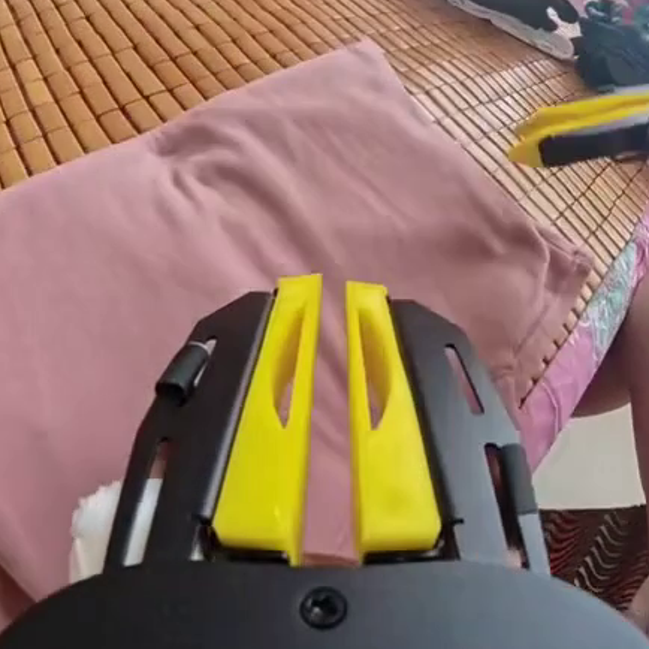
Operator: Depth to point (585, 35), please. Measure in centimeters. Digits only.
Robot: 49.1
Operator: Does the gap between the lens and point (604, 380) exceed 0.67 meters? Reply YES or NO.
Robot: NO
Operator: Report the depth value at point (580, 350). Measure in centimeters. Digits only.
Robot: 31.8
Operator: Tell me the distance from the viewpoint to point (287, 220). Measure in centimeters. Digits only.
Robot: 26.1
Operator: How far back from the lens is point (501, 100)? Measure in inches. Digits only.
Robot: 16.3
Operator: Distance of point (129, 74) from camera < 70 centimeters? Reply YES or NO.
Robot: YES
